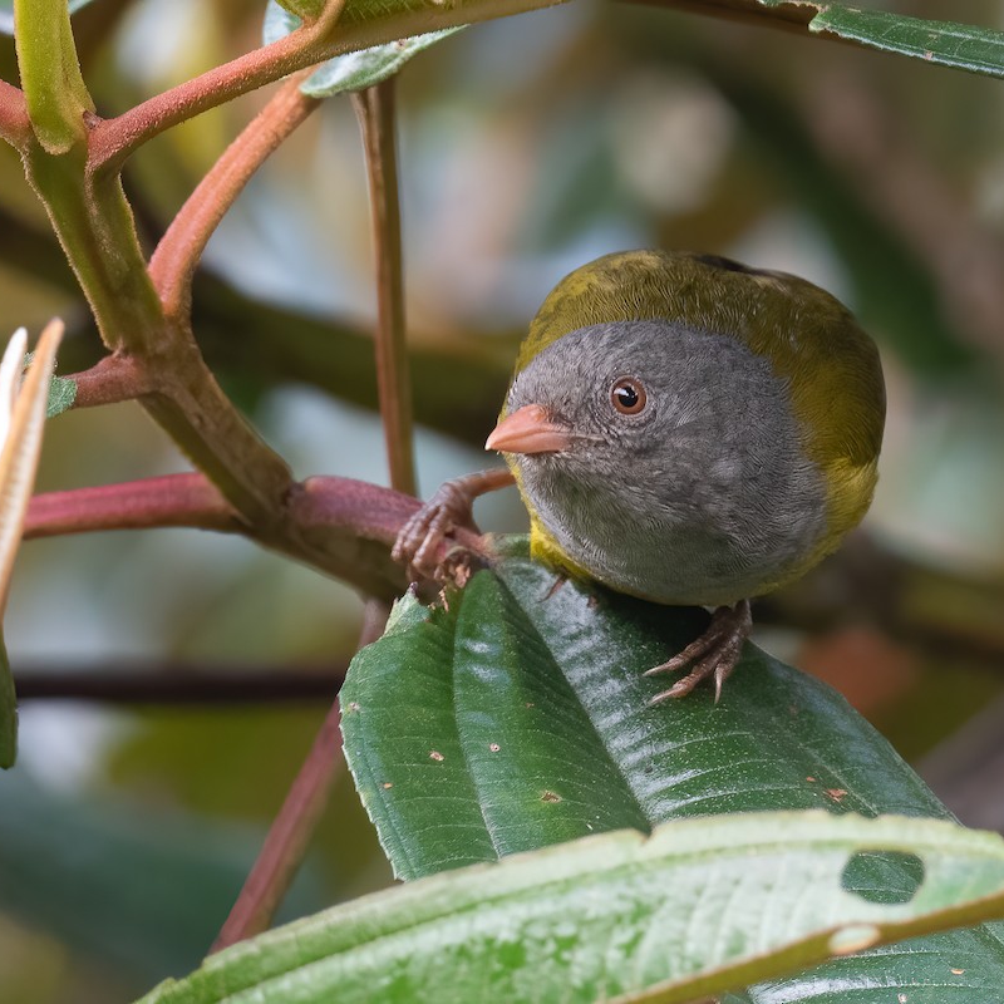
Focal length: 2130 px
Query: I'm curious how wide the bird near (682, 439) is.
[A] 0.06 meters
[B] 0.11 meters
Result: A
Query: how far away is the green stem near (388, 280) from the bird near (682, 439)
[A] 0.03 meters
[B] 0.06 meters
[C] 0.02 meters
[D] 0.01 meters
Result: B
